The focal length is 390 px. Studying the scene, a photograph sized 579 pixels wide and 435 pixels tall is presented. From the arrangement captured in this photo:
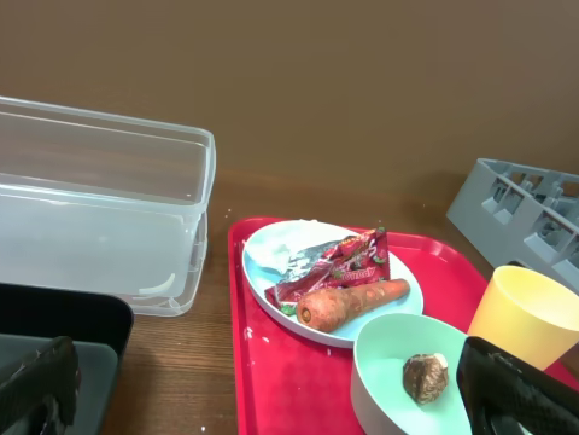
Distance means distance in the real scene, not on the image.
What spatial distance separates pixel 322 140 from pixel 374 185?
124mm

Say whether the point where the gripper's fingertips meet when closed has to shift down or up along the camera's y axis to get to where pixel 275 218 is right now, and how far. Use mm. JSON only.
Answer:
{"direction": "up", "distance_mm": 33}

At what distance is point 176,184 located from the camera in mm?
460

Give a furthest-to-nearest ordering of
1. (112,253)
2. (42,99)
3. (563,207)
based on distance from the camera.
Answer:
(563,207) > (42,99) > (112,253)

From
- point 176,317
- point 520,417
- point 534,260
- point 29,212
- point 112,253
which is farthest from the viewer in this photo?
point 534,260

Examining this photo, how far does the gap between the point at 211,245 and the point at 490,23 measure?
0.497 m

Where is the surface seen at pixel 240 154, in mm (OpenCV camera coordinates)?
(-77, -98, 608)

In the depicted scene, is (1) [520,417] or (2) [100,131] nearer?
(1) [520,417]

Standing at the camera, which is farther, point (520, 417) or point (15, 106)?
point (15, 106)

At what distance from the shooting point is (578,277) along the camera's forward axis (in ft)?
1.391

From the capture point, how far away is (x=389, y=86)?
0.587m

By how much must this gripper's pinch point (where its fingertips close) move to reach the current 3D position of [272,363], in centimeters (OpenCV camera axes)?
(-0.9, 8.0, 21.1)

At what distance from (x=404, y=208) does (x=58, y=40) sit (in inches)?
21.65

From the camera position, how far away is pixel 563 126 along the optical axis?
65.9cm

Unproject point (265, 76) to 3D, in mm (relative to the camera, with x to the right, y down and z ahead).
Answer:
(-34, -200, 556)

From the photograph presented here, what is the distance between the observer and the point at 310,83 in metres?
0.569

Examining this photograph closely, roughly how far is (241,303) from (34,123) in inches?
11.36

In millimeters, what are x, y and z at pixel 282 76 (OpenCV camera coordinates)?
(-10, -201, 559)

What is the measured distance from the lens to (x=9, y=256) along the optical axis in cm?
33.4

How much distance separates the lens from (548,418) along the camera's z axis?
0.068 meters

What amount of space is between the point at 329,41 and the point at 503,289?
0.394 meters

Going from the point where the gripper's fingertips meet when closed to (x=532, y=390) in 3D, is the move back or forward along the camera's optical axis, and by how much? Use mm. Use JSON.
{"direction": "back", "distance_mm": 23}

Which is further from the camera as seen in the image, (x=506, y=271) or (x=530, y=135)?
(x=530, y=135)

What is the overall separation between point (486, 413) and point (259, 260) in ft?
0.961

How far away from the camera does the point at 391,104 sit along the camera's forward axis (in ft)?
1.972

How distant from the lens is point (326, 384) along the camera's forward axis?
0.301 meters

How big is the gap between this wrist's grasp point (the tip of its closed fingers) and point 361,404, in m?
0.185
